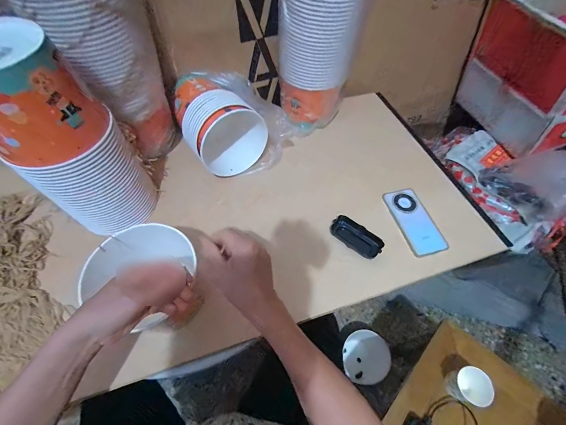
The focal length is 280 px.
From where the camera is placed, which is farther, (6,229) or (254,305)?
(6,229)

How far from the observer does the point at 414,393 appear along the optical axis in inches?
23.96

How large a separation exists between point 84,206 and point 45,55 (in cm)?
23.1

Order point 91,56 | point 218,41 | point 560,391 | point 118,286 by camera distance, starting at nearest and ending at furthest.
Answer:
point 118,286, point 91,56, point 218,41, point 560,391

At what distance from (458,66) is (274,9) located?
73.8 cm

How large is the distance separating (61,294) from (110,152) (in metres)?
0.290

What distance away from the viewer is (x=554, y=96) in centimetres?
75.9

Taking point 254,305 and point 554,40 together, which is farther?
point 554,40

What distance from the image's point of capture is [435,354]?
0.654 meters

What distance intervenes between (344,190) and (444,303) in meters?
0.642

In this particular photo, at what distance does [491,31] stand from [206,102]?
2.955 ft

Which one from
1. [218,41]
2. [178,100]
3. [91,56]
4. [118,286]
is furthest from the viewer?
[218,41]

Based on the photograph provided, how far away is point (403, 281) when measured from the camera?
550 millimetres

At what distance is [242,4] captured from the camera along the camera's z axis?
63.0cm

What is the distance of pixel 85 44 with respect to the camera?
45.3cm

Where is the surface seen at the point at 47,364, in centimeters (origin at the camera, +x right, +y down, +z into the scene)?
(-26.0, 16.8, 30.5)

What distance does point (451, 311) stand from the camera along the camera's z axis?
1.158 m

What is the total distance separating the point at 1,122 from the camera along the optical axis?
33.6 centimetres

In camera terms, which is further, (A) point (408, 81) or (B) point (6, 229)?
(A) point (408, 81)

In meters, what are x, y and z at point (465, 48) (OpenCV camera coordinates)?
(0.636, -0.571, 0.961)

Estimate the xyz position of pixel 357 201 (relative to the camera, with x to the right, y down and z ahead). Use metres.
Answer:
(0.296, -0.042, 1.101)

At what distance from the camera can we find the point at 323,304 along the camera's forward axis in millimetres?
519

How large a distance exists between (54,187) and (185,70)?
0.516 metres
